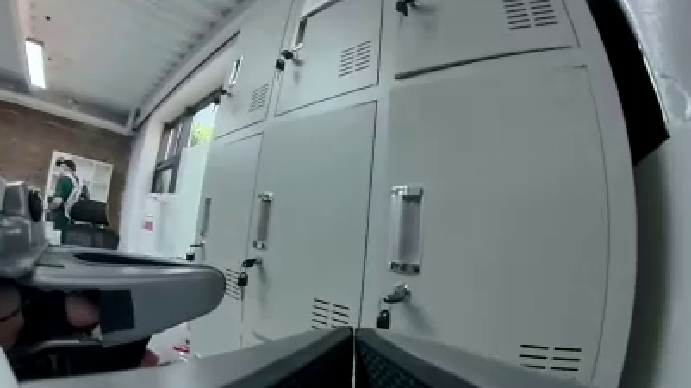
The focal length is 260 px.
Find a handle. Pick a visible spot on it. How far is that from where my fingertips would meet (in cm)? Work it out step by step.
Where the fingertips would meet: at (342, 323), depth ~ 10.7 cm
Handle: at (405, 226), depth ~ 31.9 cm
Forward = object depth - fingertip depth = 31.9 - 10.7 = 21.2 cm
Right of the fingertips ~ 6.5 cm
Down from the fingertips ~ -2.1 cm
Distance = sqrt(forward**2 + right**2 + down**2) = sqrt(21.2**2 + 6.5**2 + (-2.1)**2) = 22.3 cm
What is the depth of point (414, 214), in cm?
31.7
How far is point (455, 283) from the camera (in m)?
0.276
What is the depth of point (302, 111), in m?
0.490
